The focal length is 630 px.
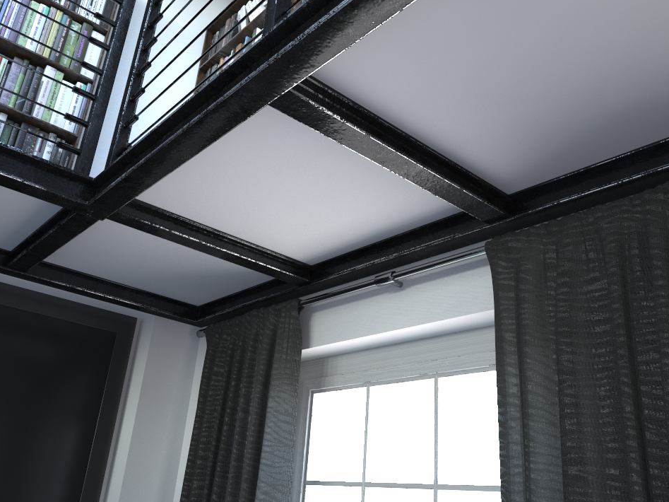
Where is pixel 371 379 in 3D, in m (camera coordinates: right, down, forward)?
(0.13, 0.46, 2.27)

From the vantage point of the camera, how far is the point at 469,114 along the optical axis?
145cm

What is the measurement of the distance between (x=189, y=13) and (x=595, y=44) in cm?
287

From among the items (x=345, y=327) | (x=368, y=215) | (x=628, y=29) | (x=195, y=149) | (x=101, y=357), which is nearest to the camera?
(x=628, y=29)

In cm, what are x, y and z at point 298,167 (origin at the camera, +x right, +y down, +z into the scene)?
(-10, -23, 174)

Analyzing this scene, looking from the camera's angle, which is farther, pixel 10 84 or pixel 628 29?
pixel 10 84

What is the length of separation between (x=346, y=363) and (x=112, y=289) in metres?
1.14

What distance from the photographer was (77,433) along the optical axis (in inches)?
107

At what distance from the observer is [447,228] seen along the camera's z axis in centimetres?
197

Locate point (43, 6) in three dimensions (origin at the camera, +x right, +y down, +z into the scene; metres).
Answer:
(-1.26, -1.06, 2.66)

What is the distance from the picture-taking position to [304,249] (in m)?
2.28

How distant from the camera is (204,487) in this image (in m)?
2.42

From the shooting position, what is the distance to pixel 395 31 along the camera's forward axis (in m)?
1.22

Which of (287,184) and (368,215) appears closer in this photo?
(287,184)

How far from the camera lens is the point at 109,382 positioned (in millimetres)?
2860

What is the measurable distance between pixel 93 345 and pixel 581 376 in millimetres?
2188

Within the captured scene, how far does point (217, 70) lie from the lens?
1.52m

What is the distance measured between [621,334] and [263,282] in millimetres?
1571

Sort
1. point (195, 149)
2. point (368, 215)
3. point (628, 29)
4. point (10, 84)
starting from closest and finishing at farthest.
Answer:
point (628, 29)
point (195, 149)
point (368, 215)
point (10, 84)

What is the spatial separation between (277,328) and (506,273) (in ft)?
3.43

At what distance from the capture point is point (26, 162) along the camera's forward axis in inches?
71.6

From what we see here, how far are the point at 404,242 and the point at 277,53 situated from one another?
1.04 metres

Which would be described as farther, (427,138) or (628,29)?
(427,138)
